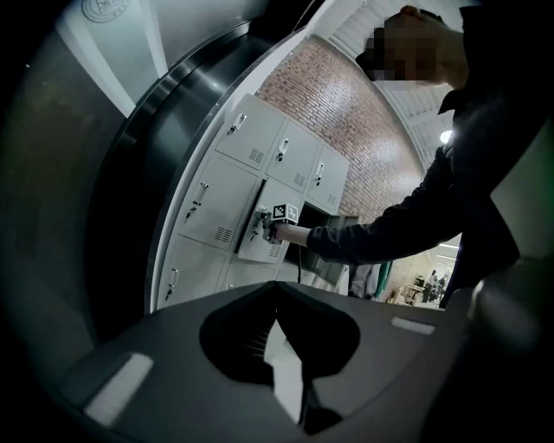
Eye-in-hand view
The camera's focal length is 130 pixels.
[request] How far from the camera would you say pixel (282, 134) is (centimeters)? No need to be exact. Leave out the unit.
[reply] 72
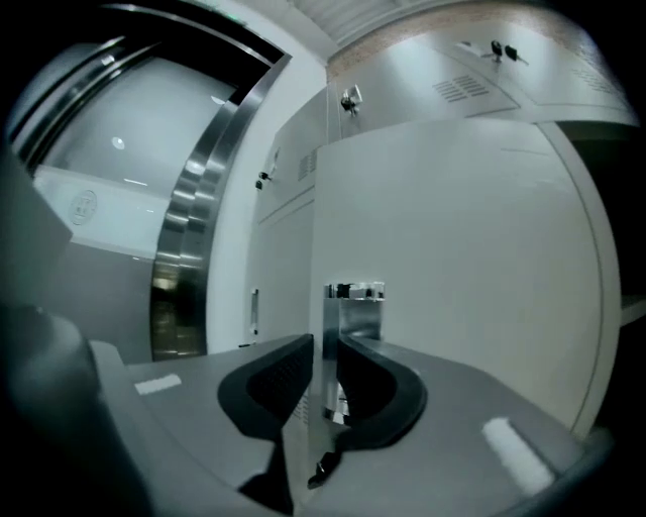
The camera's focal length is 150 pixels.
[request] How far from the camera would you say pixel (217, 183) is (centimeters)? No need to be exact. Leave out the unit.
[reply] 37
